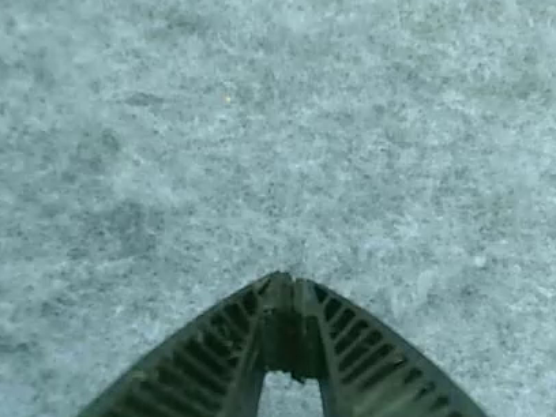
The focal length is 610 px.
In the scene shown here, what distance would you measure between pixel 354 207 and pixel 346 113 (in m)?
0.023

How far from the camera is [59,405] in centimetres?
13.3

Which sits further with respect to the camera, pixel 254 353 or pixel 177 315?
pixel 177 315

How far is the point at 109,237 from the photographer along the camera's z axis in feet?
0.451

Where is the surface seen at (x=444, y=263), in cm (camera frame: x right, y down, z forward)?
(4.0, 1.3, 14.5)

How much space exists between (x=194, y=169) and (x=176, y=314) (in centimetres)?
3.2

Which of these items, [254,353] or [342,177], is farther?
[342,177]

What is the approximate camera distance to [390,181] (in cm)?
14.6

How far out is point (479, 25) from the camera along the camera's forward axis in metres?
0.154

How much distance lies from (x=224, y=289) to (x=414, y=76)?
6.9 cm

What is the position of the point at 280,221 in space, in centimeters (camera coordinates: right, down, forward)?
(0.0, 0.3, 14.2)

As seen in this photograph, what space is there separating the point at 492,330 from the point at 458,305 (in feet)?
0.033

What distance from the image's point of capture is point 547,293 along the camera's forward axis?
0.481ft

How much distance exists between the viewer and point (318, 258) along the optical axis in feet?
0.467

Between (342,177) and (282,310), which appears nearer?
(282,310)

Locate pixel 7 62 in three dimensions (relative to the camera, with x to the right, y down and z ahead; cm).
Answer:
(-5.9, -3.2, 14.0)

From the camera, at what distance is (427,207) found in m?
0.146

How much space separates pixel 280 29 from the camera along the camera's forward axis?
148 millimetres

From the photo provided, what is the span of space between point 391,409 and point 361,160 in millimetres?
72

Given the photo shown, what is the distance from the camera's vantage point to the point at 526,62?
0.505 ft
